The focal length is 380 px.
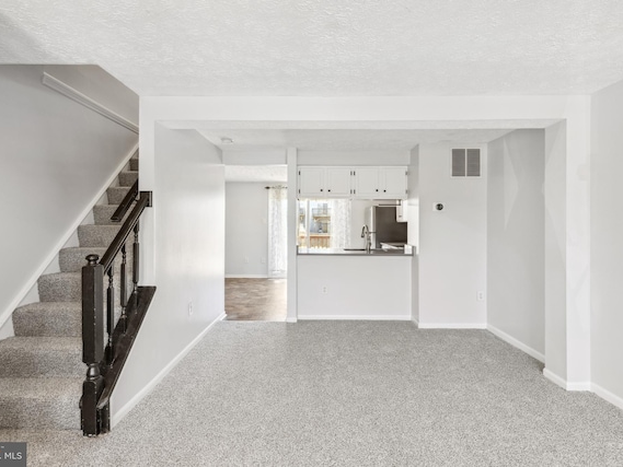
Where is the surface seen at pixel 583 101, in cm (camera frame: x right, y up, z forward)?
(206, 101, 294)

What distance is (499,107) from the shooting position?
295 centimetres

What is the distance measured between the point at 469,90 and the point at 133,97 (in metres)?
3.75

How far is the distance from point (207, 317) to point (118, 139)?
228cm

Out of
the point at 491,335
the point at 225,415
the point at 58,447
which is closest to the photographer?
the point at 58,447

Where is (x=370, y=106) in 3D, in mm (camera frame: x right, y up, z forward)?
(456, 981, 2945)

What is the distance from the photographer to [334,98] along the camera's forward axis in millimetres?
2942

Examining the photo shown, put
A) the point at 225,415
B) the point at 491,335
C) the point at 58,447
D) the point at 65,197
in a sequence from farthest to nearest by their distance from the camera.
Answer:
the point at 491,335, the point at 65,197, the point at 225,415, the point at 58,447

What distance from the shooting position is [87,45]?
208cm

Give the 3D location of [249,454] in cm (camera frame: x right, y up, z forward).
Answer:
(-35, -122, 209)

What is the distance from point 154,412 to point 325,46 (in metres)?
2.56

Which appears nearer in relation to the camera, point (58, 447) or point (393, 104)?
point (58, 447)

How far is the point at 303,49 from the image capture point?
2.15 meters

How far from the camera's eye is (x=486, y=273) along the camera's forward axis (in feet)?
15.9

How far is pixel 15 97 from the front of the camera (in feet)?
9.07

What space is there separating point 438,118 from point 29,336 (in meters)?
3.43

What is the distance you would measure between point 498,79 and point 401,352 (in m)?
2.60

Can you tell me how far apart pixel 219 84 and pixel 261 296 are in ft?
15.5

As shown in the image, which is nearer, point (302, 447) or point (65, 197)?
point (302, 447)

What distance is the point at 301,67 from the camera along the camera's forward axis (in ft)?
7.83

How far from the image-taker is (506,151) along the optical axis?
4.32 meters

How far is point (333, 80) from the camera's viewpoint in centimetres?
260

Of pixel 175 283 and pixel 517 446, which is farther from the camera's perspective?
pixel 175 283
